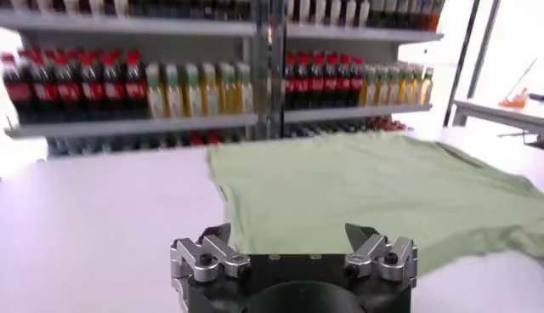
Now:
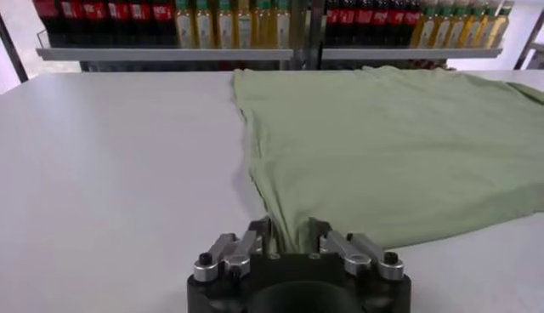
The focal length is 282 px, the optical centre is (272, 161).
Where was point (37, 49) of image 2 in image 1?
[6, 130]
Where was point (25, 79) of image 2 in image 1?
out of view
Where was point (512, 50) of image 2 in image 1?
[440, 103]
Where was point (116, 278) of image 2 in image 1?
out of view
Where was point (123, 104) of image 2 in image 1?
[110, 188]
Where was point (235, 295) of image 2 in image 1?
on the gripper
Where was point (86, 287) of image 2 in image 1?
out of view
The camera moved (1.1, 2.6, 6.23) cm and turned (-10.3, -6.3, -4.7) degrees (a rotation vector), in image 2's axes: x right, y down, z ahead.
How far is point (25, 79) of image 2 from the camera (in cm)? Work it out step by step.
Same point in image 1: out of view, so can't triangulate
Depth by eye ≈ 90.5 cm
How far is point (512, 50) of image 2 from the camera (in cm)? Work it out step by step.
Same point in image 1: (440, 103)
Lens distortion: small
With the camera's turn undone = (440, 103) rotated by (10.3, 6.3, 4.7) degrees = (503, 58)
Disparity in x = 503 - 512 = -9 px, too small to triangulate
Depth by eye ≈ 171.5 cm
